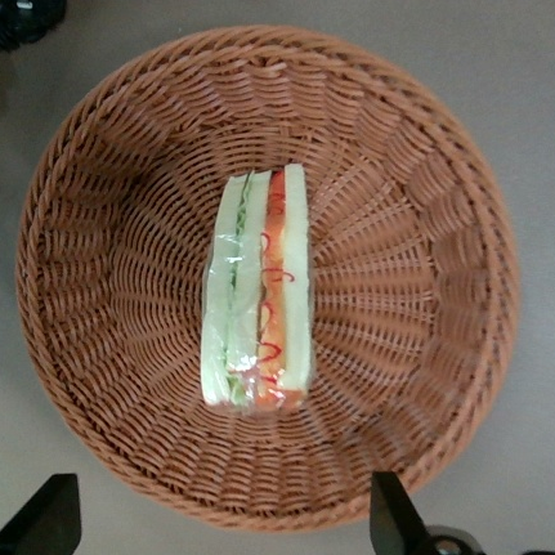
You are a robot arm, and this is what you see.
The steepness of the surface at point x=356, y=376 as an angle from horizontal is 6 deg.
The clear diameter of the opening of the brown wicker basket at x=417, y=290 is 271 mm.
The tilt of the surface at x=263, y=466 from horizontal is 62 deg.
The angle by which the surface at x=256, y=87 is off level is 60 deg.
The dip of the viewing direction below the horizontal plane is 75 deg.
